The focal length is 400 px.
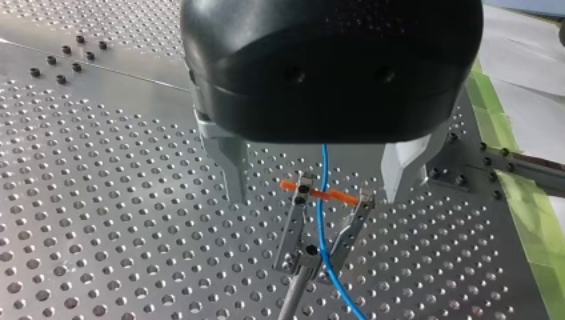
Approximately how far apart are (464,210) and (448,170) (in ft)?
0.18

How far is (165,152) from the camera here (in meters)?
0.40

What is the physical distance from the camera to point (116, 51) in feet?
1.69

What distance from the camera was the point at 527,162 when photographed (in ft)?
1.72

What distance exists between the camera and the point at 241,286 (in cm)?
31.0

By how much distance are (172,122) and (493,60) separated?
0.60 m

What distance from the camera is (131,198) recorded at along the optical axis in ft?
1.15

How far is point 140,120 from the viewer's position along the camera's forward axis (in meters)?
0.43

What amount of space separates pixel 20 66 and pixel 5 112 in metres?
0.09

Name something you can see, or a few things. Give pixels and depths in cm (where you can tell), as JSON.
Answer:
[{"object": "blue cable", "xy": [324, 166]}, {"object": "orange-tabbed fork clip", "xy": [291, 231], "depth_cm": 18.5}]

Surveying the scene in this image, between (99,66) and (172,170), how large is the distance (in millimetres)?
196

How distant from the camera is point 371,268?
34.5 centimetres

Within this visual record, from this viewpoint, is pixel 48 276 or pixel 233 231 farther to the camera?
pixel 233 231

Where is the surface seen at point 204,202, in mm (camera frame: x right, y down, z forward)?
(-74, 26, 363)

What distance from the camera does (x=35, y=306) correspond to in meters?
0.27

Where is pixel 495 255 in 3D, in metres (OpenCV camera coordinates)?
(0.197, 0.078, 0.385)

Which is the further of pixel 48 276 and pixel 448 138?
pixel 448 138

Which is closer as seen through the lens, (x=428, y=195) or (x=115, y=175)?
(x=115, y=175)
